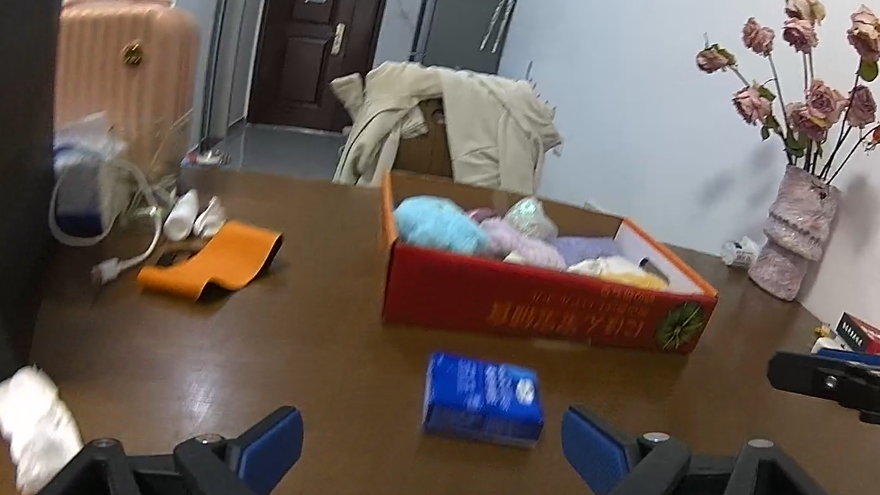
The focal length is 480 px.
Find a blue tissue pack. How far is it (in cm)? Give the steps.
Position in the image: (483, 400)
Edge pixels: (424, 391), (542, 409)
Apparent span = sqrt((542 - 424)**2 + (409 - 391)**2) = 119 px
Physical span ~ 7.4 cm
Depth = focal length * physical span / apparent span = 480 * 7.4 / 119 = 29.8 cm
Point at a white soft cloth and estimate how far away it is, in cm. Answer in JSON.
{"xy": [34, 429], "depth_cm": 16.7}
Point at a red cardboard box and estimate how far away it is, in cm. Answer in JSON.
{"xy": [540, 310], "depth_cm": 38.8}
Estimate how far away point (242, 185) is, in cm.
60.3
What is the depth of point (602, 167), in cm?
156.7
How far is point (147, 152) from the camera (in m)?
0.441
